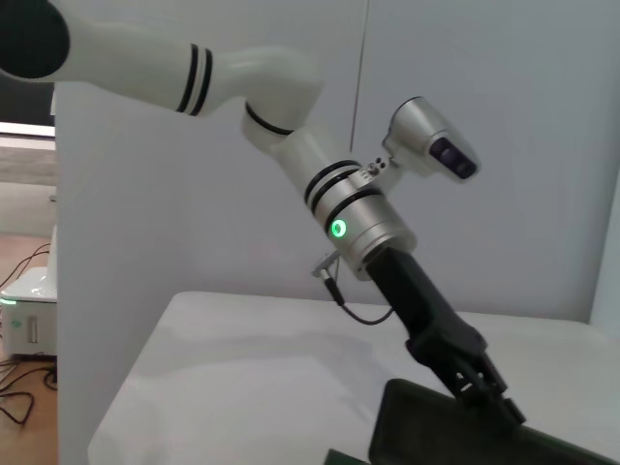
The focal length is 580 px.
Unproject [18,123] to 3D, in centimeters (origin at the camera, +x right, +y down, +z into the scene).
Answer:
(-231.5, -86.7, 460.8)

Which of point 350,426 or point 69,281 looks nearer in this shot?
point 350,426

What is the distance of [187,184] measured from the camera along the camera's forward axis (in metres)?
0.789

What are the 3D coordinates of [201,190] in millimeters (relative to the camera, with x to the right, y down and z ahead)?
(-155, -60, 792)

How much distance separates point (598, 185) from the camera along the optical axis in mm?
815

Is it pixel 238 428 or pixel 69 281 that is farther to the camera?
pixel 69 281

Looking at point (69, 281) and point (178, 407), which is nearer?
point (178, 407)

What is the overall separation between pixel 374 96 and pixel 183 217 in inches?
11.96

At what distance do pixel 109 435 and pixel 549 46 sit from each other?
68.6cm

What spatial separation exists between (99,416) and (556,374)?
0.628 metres

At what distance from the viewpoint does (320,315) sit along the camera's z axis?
0.767 metres

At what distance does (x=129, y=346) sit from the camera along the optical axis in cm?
84.0

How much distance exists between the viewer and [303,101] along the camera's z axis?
1.639 ft

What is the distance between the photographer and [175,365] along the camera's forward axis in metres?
0.589

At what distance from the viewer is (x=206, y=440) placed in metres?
0.471

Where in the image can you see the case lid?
[446,441]

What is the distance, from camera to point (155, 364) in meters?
0.586

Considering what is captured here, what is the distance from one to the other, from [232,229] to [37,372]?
1.403 meters
